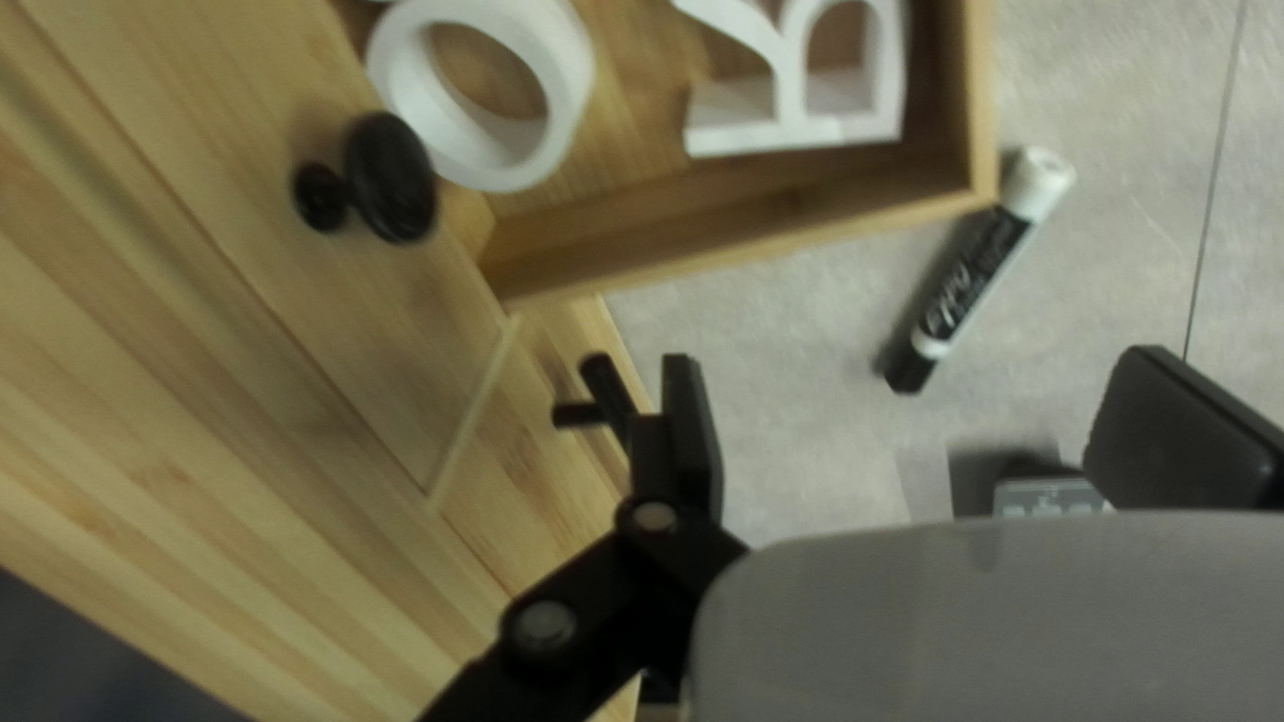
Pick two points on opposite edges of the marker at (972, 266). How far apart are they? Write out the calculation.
Physical size ~ 11.5 cm
Edges: (888, 381), (1056, 154)
Size in pixels = sqrt((1056 - 888)**2 + (381 - 154)**2) = 282 px
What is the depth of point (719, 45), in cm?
24.4
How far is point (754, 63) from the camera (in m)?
0.246
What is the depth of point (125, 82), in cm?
13.1
